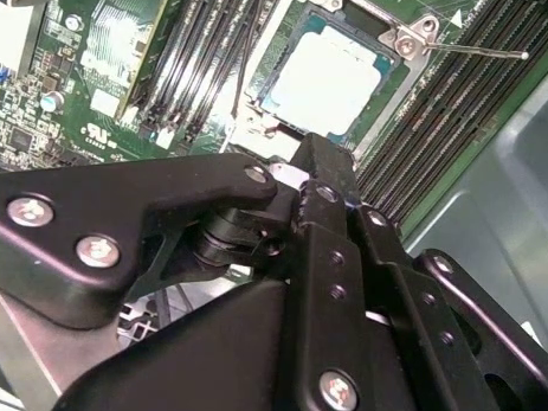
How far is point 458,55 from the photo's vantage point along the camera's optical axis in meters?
0.220

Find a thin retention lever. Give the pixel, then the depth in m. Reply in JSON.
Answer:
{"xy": [478, 51], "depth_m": 0.215}

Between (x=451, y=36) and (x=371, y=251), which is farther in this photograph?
(x=451, y=36)

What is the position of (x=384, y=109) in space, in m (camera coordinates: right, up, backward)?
(0.056, 0.049, -0.237)

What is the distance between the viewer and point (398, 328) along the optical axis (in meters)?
0.093

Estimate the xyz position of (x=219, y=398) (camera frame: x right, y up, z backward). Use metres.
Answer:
(-0.007, -0.026, -0.064)

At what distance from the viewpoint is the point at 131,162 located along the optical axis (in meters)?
0.097

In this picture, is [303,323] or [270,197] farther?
[270,197]

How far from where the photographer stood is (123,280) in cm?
7.1

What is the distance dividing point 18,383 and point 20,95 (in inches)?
8.90

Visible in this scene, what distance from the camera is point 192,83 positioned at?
23.8 centimetres

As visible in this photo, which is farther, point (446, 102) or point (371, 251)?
point (446, 102)

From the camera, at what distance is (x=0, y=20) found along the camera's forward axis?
8.82 inches

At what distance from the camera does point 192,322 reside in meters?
0.074

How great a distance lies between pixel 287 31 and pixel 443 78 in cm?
8.0

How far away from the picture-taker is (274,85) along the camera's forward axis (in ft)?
0.756

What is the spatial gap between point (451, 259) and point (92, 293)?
9.6 cm

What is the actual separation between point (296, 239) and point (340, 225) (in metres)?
0.019
